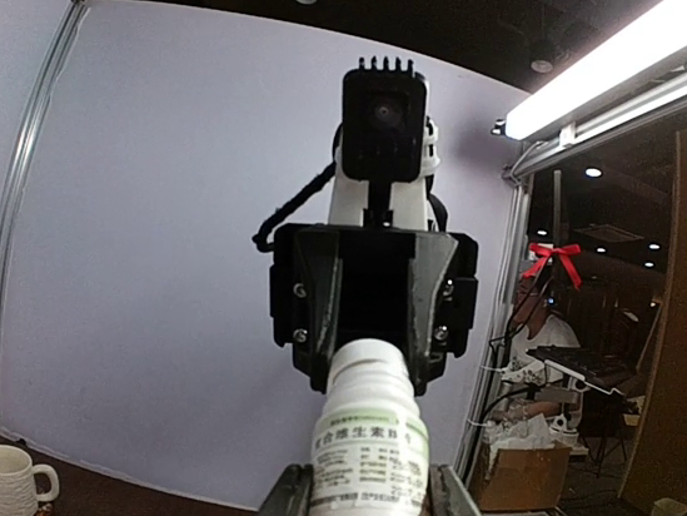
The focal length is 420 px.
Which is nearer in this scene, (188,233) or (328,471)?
(328,471)

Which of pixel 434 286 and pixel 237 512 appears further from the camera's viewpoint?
pixel 237 512

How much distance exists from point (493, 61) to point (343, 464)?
3233 millimetres

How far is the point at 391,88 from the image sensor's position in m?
0.159

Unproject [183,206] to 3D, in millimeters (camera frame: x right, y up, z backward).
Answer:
(-299, 97, -745)

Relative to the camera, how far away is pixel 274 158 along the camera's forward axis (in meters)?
0.765

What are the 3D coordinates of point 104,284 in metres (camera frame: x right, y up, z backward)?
(-0.461, -0.049, -0.724)

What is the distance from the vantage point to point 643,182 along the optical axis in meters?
3.272

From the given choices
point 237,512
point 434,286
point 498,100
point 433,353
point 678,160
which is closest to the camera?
point 434,286

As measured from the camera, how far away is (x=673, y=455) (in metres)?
1.860

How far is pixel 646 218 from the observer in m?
3.438

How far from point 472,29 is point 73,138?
2.606 m

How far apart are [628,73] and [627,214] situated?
4087 millimetres

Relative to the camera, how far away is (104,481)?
2.022 ft

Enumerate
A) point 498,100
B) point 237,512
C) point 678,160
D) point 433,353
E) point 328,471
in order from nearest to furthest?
point 328,471 < point 433,353 < point 237,512 < point 498,100 < point 678,160

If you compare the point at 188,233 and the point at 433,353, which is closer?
the point at 433,353

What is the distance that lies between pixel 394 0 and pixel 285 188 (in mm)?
2315

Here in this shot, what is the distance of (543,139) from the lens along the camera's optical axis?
649 mm

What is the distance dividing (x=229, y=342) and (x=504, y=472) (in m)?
0.625

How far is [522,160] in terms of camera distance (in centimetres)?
74.7

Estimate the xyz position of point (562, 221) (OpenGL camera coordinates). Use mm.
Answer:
(348, 61, -609)

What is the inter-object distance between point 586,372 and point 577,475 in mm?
2905

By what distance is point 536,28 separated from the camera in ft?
7.495
